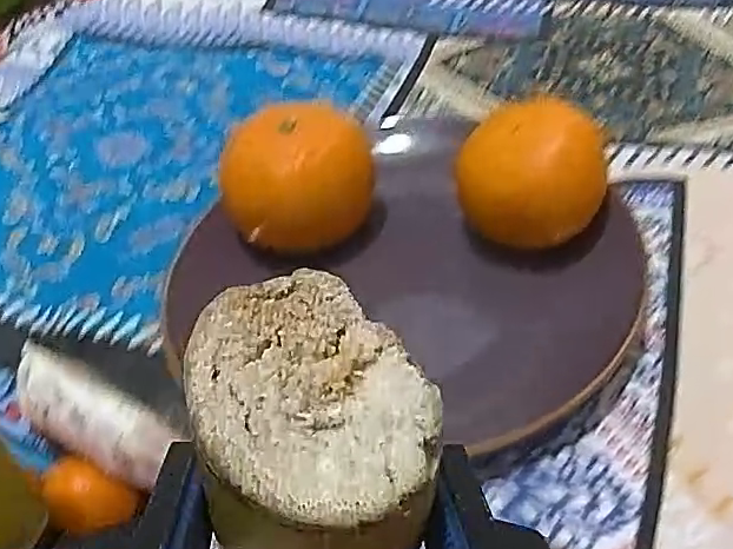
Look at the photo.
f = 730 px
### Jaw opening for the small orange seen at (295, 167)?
Around 65 mm, I'd say.

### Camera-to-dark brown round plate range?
It's 267 mm away.

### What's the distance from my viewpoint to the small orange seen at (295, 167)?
It's about 291 mm away.

